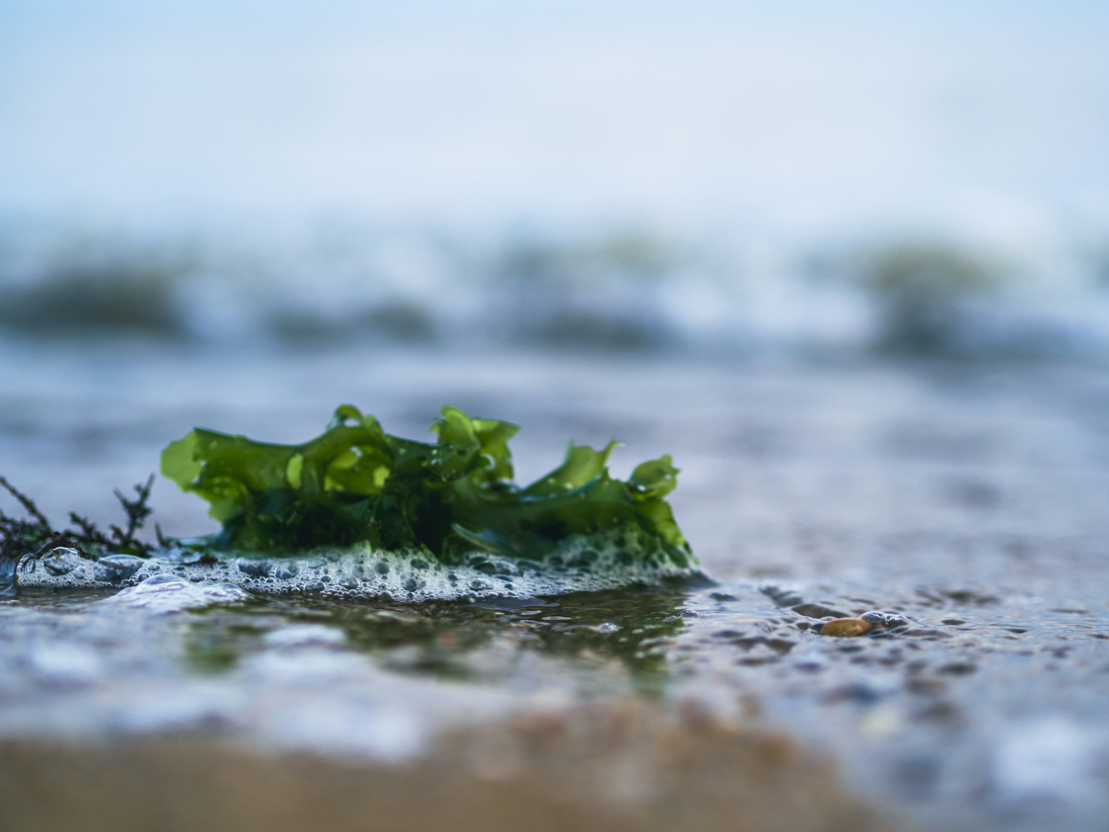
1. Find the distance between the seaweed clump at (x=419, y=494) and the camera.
41.6 centimeters
